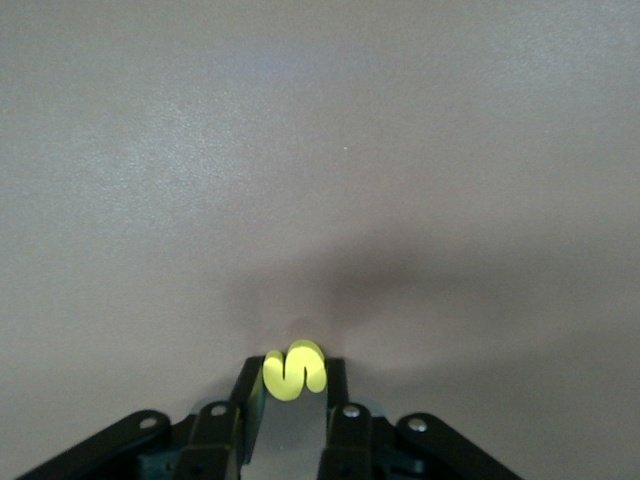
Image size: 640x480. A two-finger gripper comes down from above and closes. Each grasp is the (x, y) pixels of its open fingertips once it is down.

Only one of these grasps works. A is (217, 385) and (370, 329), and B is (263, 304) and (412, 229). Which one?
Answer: A

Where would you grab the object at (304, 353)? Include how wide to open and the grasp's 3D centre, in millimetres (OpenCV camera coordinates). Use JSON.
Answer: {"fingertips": [[245, 377], [350, 355]], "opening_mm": 43, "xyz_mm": [-10, 50, 156]}

